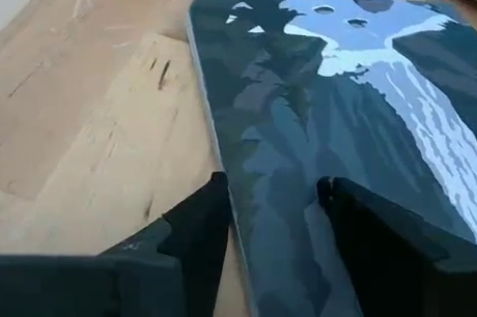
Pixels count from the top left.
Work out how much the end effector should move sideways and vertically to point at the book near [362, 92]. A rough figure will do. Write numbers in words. right: four centimetres and up: two centimetres
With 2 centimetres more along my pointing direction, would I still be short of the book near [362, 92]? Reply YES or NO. YES
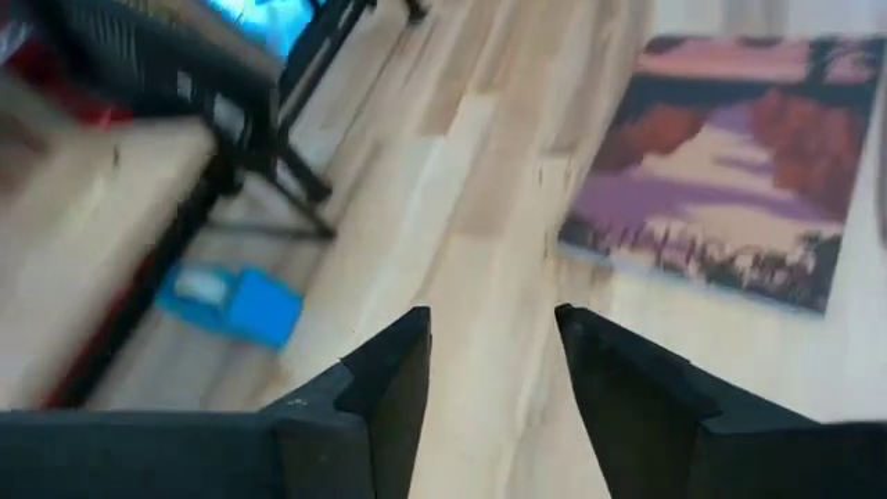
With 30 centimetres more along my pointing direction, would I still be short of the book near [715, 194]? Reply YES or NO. NO
